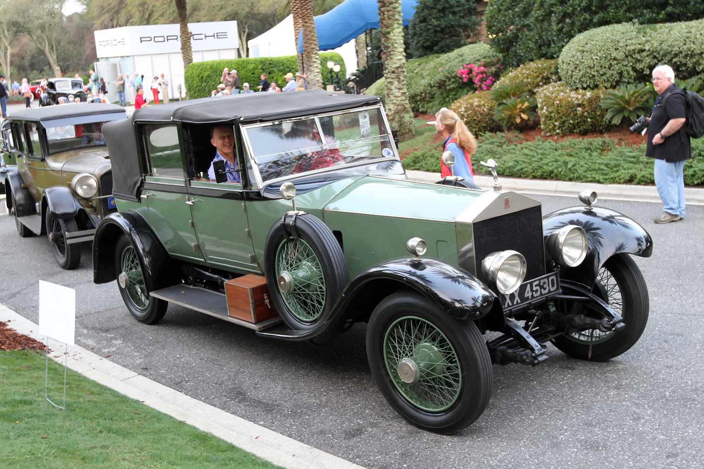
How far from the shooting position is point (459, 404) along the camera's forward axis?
359 centimetres

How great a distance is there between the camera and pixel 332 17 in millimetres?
22766

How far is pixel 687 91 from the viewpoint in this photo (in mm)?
7621

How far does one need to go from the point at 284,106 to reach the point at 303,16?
43.1ft

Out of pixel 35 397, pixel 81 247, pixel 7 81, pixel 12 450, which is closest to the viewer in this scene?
pixel 12 450

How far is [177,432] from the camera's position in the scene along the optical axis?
370cm

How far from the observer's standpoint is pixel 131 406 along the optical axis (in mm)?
4078

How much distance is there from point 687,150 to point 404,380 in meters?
5.59

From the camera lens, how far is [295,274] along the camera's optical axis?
14.8 ft

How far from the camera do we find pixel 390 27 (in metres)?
14.4

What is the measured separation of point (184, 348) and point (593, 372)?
331cm

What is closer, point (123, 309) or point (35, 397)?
point (35, 397)

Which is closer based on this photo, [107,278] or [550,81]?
[107,278]

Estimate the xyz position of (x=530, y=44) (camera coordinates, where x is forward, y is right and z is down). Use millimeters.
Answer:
(14648, 4093, -4377)

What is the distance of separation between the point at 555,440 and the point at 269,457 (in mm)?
1596

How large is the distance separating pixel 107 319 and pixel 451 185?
12.3 ft

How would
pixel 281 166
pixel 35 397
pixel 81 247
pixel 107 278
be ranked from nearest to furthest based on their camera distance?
pixel 35 397
pixel 281 166
pixel 107 278
pixel 81 247

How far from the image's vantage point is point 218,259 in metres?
5.50

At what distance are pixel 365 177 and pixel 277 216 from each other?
75cm

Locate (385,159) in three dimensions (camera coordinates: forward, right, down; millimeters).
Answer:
(5426, 283, -638)

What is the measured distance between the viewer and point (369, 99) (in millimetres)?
5395

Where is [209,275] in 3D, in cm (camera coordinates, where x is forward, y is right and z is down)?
(584, -131, 37)

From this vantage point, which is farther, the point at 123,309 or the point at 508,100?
the point at 508,100
